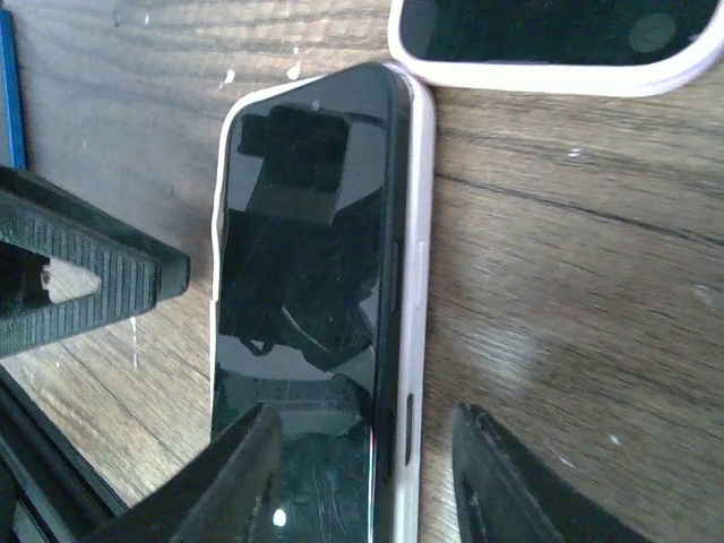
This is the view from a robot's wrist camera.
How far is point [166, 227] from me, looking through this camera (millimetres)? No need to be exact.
189

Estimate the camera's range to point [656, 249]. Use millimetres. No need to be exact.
95

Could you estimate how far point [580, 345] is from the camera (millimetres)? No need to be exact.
103

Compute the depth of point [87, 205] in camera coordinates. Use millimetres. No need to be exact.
161

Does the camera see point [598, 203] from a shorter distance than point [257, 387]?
yes

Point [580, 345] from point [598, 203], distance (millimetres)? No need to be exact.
33

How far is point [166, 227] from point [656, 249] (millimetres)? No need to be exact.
175

